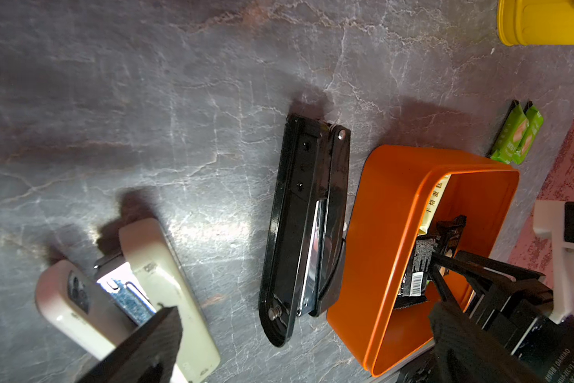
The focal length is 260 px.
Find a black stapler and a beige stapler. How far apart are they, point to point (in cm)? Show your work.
Black stapler: pixel (308, 220), depth ≈ 17.0 cm
Beige stapler: pixel (128, 301), depth ≈ 12.6 cm
Offset in the image plane ≈ 9.0 cm
Depth offset = 17.0 − 12.6 = 4.4 cm
Distance = √(offset in the image plane² + depth offset²) = √(9.0² + 4.4²) = 10.0 cm
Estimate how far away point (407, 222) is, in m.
0.189
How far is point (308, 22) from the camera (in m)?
0.156
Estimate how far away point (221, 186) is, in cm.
15.7
